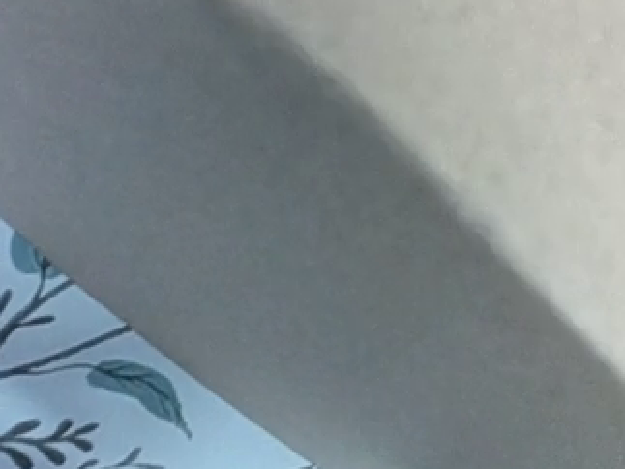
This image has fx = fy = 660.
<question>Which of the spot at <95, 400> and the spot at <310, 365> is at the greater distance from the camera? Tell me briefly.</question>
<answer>That would be the spot at <95, 400>.</answer>
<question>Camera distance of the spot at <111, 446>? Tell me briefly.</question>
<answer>Its depth is about 0.138 meters.</answer>
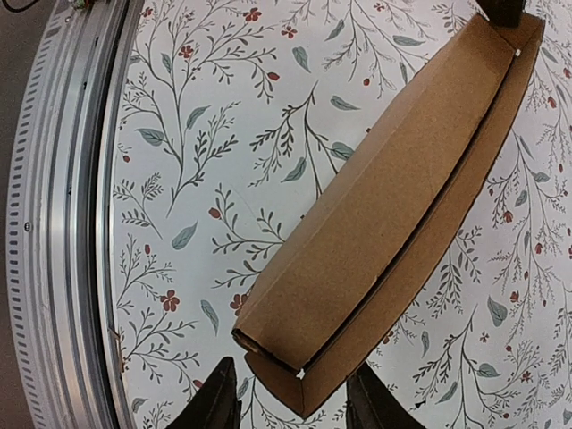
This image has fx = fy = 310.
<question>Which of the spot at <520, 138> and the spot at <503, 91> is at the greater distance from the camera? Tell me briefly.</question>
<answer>That would be the spot at <520, 138>.</answer>
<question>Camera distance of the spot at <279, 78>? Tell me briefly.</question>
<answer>Its depth is about 0.257 meters.</answer>
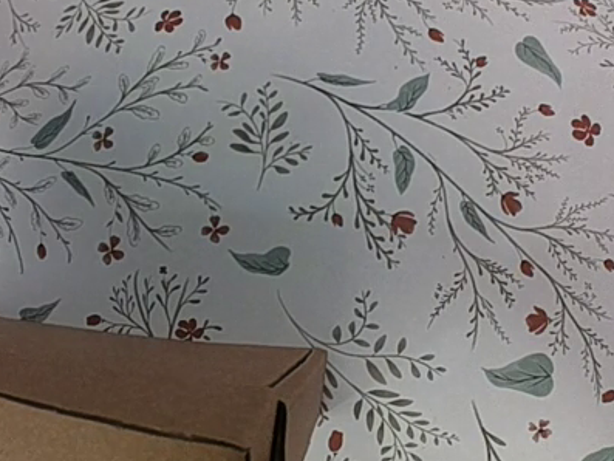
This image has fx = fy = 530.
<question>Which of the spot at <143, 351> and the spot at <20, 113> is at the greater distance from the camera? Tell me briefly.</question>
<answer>That would be the spot at <20, 113>.</answer>
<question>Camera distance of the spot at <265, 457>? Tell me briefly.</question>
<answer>Its depth is about 0.092 meters.</answer>
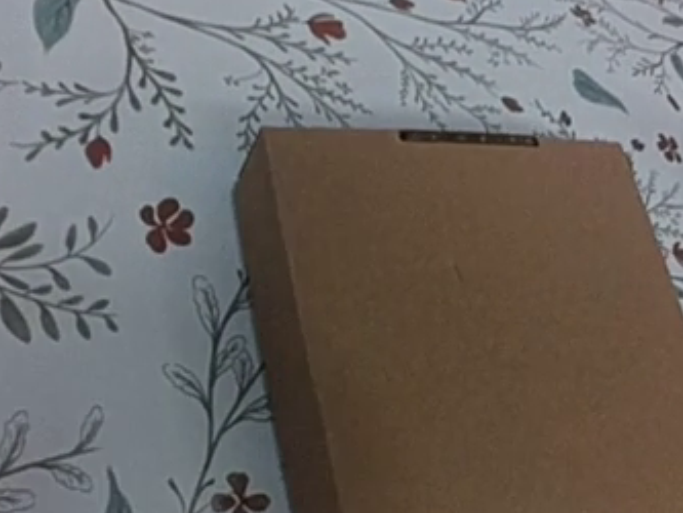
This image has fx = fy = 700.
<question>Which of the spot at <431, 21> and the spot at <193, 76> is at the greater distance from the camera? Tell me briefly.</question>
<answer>That would be the spot at <431, 21>.</answer>
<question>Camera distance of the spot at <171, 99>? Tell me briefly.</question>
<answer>Its depth is about 0.216 meters.</answer>
